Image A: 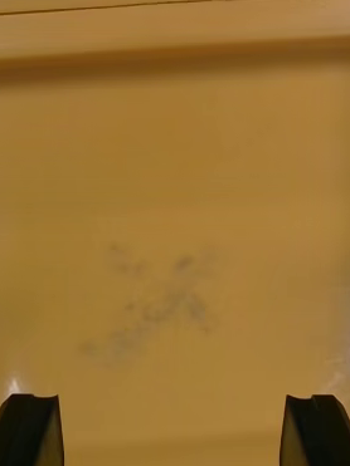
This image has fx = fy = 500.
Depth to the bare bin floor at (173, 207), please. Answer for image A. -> Looking through the camera, the bare bin floor at (173, 207) is about 264 mm away.
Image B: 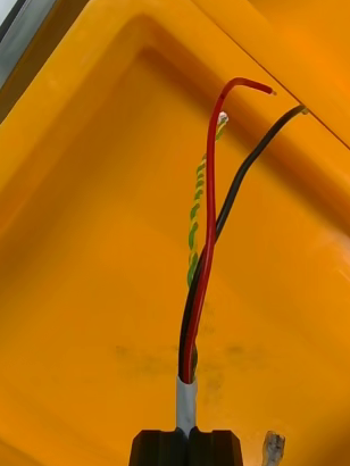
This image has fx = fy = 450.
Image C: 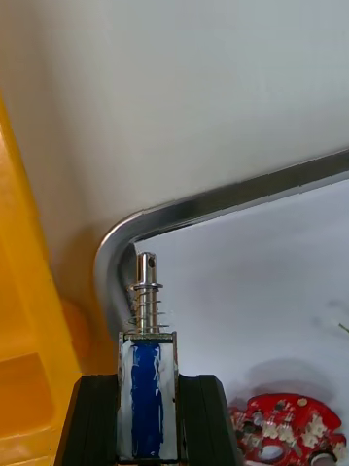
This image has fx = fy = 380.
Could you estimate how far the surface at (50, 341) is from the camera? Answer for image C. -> The scene depth at the surface at (50, 341) is 174 mm.
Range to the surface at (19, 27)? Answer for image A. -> The depth of the surface at (19, 27) is 170 mm.
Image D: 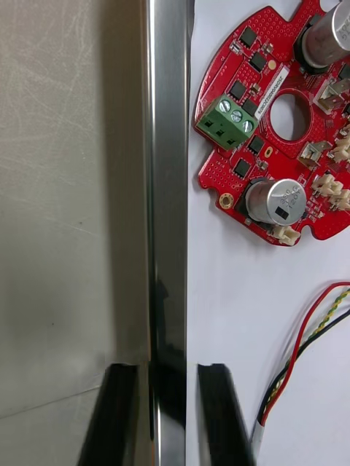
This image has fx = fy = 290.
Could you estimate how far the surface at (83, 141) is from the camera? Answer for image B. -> The distance from the camera to the surface at (83, 141) comes out to 258 mm.
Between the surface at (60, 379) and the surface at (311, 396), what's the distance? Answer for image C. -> Measured point to point, the surface at (60, 379) and the surface at (311, 396) are 180 mm apart.
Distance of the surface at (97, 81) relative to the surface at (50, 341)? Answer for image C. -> The estimated distance from the surface at (97, 81) to the surface at (50, 341) is 143 mm.
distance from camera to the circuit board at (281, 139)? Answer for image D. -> The circuit board at (281, 139) appears at a camera distance of 107 mm.
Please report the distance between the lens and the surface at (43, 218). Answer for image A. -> Seen from the camera, the surface at (43, 218) lies at a depth of 263 mm.
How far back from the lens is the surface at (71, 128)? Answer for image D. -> Looking through the camera, the surface at (71, 128) is about 93 mm away.
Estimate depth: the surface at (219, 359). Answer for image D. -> The camera sees the surface at (219, 359) at a depth of 138 mm.
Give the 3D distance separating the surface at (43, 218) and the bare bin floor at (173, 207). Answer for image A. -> The surface at (43, 218) and the bare bin floor at (173, 207) sit about 68 mm from each other.
